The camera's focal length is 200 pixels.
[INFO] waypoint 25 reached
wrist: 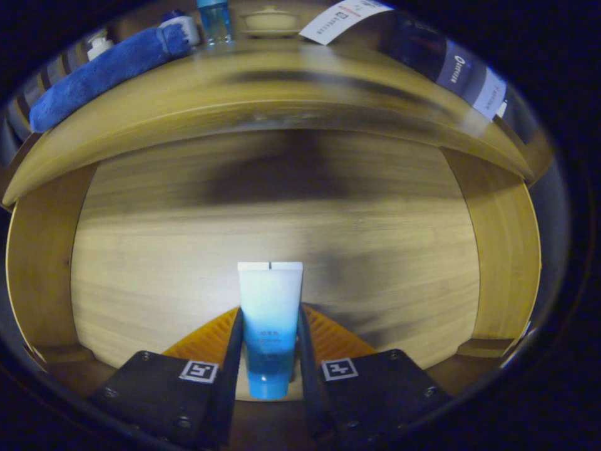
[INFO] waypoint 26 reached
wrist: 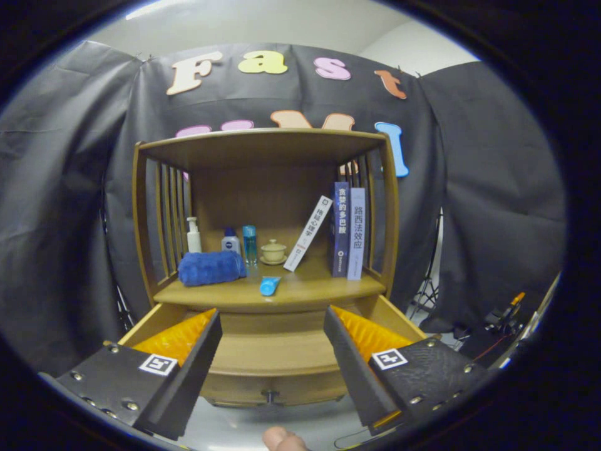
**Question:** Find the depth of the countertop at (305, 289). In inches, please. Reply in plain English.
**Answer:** Estimated at 17.7 inches.

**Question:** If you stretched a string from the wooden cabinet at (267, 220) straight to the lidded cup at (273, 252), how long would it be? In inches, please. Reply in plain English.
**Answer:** Best guess: 6.0 inches.

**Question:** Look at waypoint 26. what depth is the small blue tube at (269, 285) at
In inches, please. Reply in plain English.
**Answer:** Estimated at 16.4 inches.

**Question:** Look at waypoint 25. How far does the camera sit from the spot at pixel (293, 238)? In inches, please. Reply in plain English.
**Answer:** I'd say 6.9 inches.

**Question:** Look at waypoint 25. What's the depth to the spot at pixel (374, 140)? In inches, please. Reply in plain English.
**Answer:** Maybe 9.0 inches.

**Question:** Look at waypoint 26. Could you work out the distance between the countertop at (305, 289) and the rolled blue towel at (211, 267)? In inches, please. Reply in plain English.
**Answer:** About 9.2 inches, straight-line.

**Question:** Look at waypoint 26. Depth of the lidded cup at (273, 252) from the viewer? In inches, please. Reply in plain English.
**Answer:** Close to 24.5 inches.

